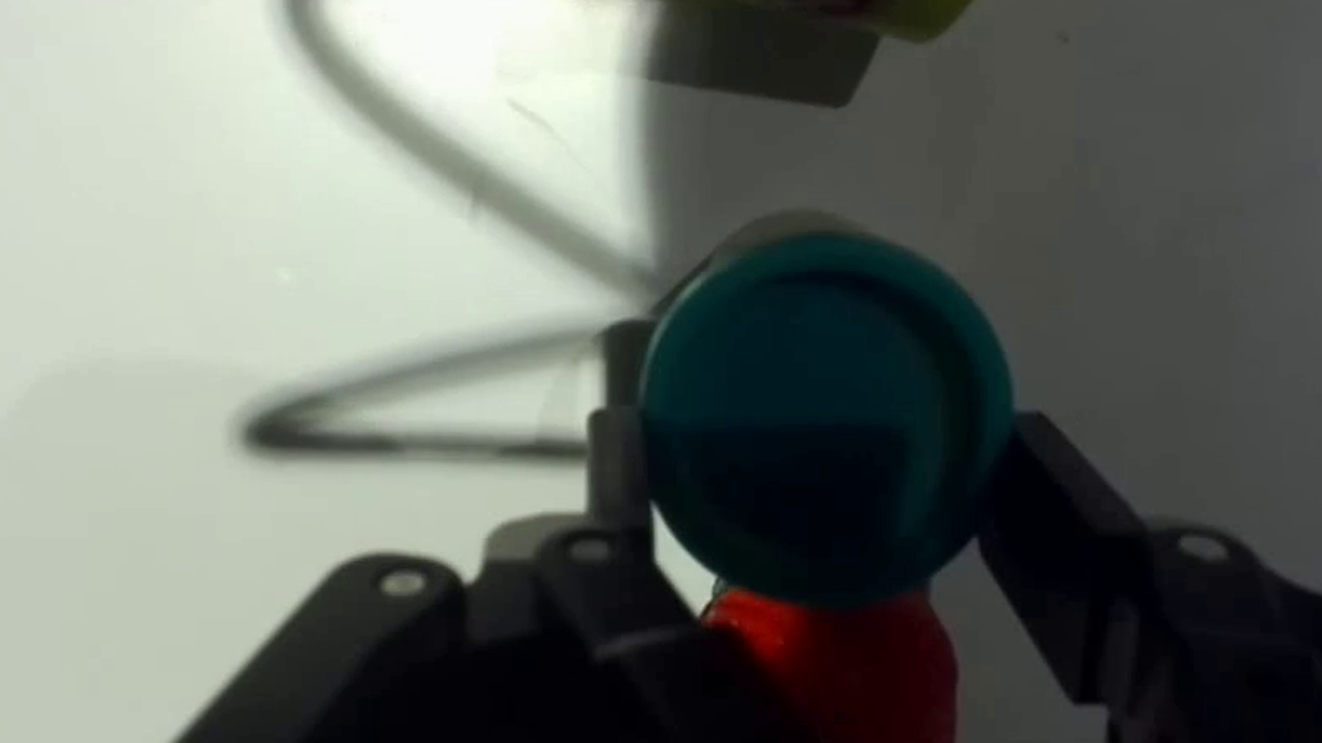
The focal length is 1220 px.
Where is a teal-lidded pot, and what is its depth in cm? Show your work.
Position in the image: (826, 362)
Opposite edges: (762, 594), (879, 236)
Apparent size = √((879 − 762)² + (594 − 236)²) = 377 px
Physical size ≈ 5.0 cm
Depth = focal length × physical size ÷ apparent size = 1220 × 5.0 ÷ 377 = 16.2 cm
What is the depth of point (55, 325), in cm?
22.8
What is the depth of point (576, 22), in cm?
20.4
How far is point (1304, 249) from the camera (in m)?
0.205
